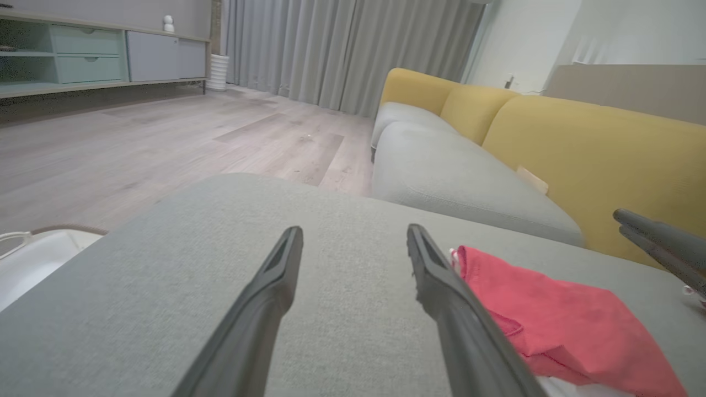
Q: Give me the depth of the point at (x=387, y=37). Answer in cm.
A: ~329.7 centimeters
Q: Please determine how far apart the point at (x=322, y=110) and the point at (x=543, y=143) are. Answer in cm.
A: ~279.0 centimeters
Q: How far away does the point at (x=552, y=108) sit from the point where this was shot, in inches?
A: ~43.8 inches
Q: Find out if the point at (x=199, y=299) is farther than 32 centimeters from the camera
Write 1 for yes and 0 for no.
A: 0
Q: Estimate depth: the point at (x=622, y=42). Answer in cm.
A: ~142.0 centimeters
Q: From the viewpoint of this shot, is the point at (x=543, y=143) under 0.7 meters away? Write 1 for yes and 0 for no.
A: 0
